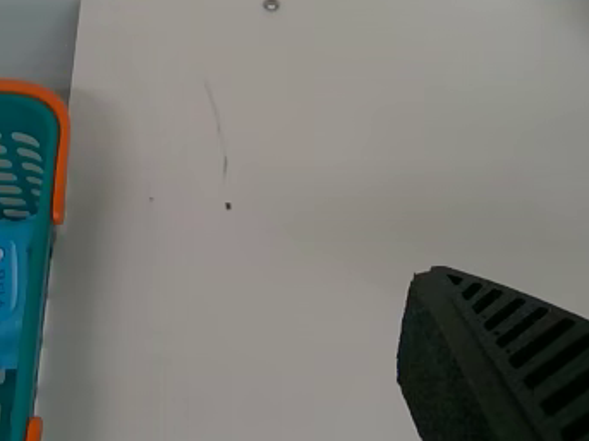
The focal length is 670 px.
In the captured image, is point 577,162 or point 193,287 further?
point 577,162

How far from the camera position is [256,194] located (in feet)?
1.68

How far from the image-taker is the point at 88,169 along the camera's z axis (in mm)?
506

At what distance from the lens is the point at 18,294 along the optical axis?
0.54 metres

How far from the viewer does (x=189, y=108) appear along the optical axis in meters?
0.54

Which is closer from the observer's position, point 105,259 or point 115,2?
point 105,259

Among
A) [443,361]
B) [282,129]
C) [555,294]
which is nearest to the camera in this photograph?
[443,361]

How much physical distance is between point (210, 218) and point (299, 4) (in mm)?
234

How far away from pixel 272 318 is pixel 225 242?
0.07 metres

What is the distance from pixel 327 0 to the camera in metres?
0.62

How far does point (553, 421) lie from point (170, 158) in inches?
18.15

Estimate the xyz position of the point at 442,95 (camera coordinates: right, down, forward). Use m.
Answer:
(0.121, -0.104, 0.580)

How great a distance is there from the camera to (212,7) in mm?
597

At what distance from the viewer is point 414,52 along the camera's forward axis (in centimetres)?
59.8

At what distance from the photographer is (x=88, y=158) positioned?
20.06 inches

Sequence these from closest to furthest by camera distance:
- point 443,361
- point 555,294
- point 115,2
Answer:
point 443,361 < point 555,294 < point 115,2

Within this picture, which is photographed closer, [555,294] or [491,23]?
[555,294]

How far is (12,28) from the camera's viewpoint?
2.006 feet

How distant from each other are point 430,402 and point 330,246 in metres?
0.40

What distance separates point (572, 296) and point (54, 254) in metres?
0.37

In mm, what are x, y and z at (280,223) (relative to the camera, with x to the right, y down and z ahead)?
(-11, 3, 504)

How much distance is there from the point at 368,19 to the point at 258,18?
3.85 inches

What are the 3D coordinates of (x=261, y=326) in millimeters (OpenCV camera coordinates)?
(-23, 74, 464)
